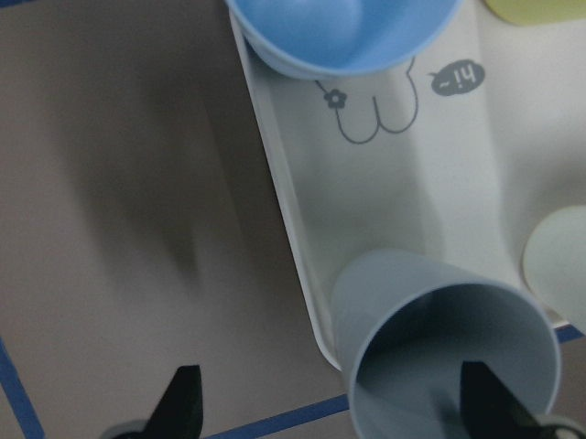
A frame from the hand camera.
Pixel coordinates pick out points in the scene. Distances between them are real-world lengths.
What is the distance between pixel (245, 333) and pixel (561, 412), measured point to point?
Approximately 20.0cm
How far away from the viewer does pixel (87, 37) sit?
Approximately 18.5cm
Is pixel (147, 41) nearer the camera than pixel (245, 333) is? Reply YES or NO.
YES
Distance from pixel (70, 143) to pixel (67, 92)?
Approximately 2.2cm
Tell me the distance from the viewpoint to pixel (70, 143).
Approximately 19.3cm
